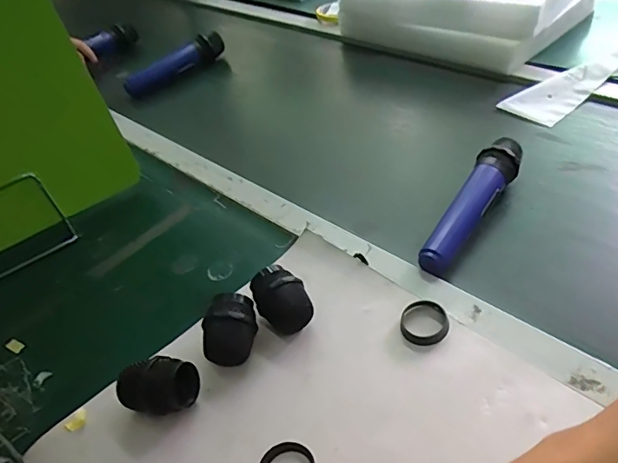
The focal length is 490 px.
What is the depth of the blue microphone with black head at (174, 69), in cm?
88.3
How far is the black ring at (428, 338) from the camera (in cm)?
44.6
